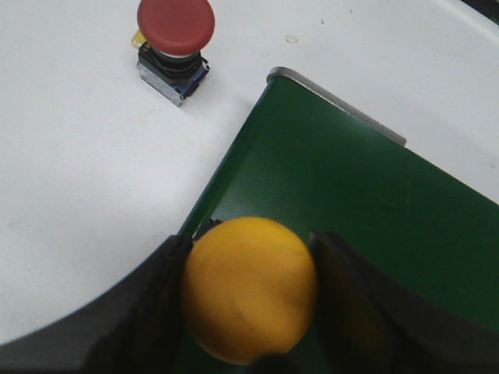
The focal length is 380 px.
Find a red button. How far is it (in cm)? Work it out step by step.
Pixel: (177, 27)
Opposite edges: (139, 27), (214, 27)
Size in pixels = 214 - 139 = 75 px
Actual size ≈ 3.7 cm
Depth = focal length · actual size / size in pixels = 380 · 3.7 / 75 = 18.7 cm
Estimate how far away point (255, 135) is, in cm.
19.6
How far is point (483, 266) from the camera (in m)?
0.20
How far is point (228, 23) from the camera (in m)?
0.28
